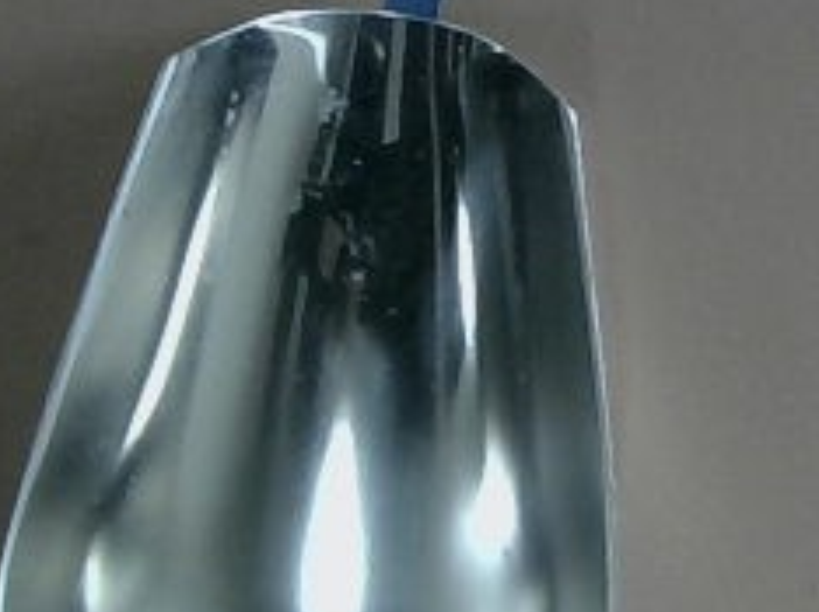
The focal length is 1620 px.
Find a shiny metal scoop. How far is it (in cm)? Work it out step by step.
Pixel: (302, 589)
Edge pixels: (44, 420), (607, 532)
Size in pixels = √((607 − 44)² + (532 − 420)²) = 574 px
Real size ≈ 9.5 cm
Depth = focal length × real size ÷ size in pixels = 1620 × 9.5 ÷ 574 = 26.8 cm
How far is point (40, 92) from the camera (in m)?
0.292
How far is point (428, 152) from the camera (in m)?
0.283
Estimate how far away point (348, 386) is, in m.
0.273
